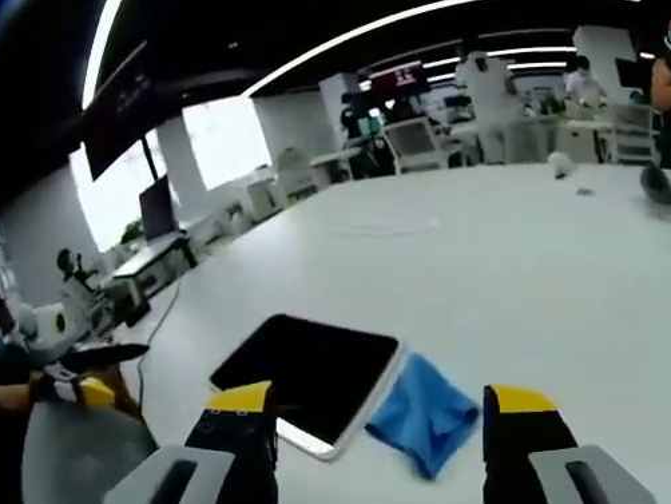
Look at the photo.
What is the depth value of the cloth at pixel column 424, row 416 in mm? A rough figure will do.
Looks like 186 millimetres.
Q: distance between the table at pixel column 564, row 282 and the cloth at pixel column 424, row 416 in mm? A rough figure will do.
Close to 264 millimetres.
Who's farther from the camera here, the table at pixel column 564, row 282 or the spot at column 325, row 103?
The spot at column 325, row 103 is more distant.
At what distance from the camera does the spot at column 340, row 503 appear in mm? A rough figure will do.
155 millimetres, roughly.
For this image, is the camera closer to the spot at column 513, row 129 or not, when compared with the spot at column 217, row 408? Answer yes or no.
no
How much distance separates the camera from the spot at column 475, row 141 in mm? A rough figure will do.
Somewhere near 2321 millimetres.
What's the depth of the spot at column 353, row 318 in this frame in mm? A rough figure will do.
Depth: 376 millimetres.
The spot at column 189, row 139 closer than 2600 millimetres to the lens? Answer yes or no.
no
